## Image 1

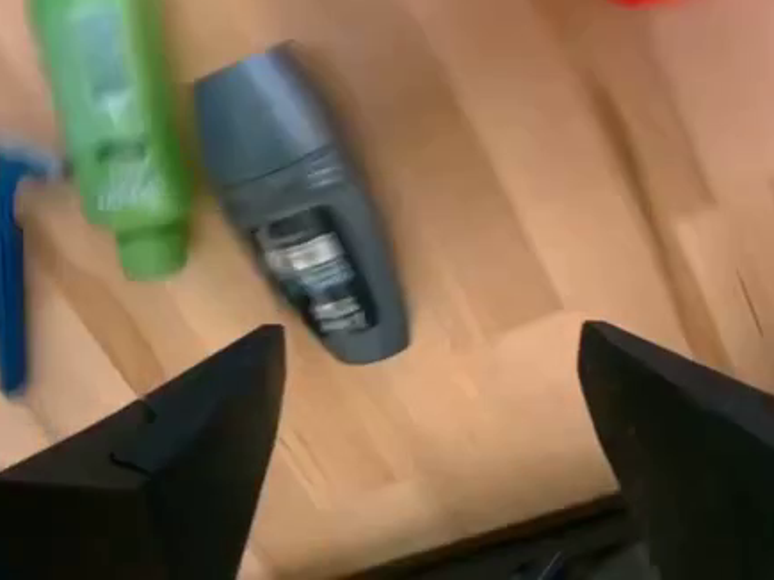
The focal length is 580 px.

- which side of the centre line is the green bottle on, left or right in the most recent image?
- Left
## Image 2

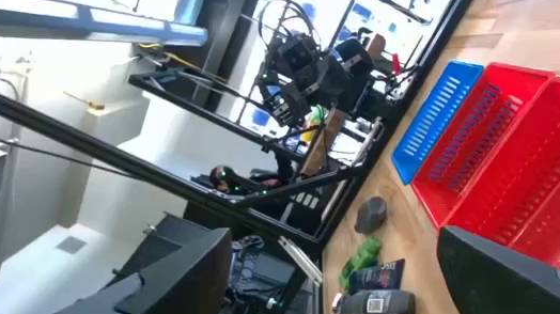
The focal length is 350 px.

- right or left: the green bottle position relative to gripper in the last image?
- Right
